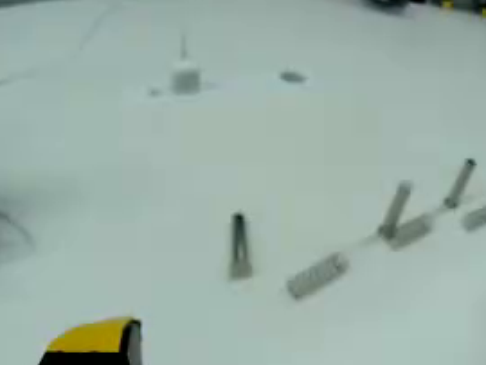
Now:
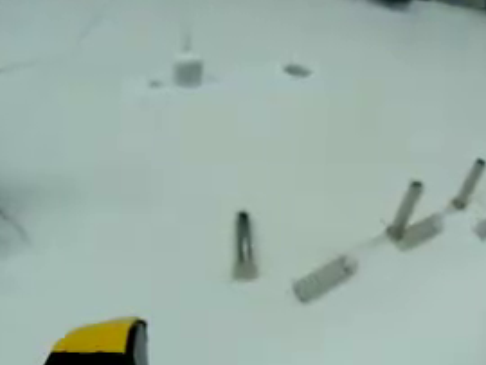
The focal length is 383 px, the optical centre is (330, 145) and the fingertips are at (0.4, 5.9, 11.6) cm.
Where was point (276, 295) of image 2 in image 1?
[271, 294]
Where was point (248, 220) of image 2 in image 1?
[244, 221]
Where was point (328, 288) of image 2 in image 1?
[322, 285]
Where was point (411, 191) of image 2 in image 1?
[401, 191]
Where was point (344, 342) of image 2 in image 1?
[338, 338]
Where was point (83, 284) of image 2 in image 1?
[85, 286]
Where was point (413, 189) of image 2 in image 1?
[403, 189]
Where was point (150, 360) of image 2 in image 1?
[144, 359]
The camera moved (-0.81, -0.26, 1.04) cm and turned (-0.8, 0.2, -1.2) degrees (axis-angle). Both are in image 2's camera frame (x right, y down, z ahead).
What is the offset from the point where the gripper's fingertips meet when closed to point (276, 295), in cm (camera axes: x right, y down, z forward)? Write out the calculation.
In image 1: (271, 294)
Lens distortion: too large to triangulate
Estimated depth ≈ 25.1 cm
Right of the camera ≈ -3.8 cm
Down from the camera ≈ 10.5 cm
Offset = (right, down, depth) − fingertips = (-3.8, 10.5, 25.1) − (0.4, 5.9, 11.6) = (-4.2, 4.6, 13.5) cm
If I closed now, would that point be between the fingertips? no
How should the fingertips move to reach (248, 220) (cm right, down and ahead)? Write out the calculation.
In image 1: (244, 221)
Lens distortion: small
Corrected for the turn = (244, 221) rotated by (0.8, -0.2, 1.2) degrees = (241, 214)
Disparity in x = 241 − 248 = -7 px, too small to triangulate
Estimated depth ≈ 29.5 cm
Right of the camera ≈ -6.5 cm
Down from the camera ≈ 5.9 cm
Offset = (right, down, depth) − fingertips = (-6.5, 5.9, 29.5) − (0.4, 5.9, 11.6) = (-6.9, 0.0, 17.9) cm
If I closed now, would that point be between the fingertips? no
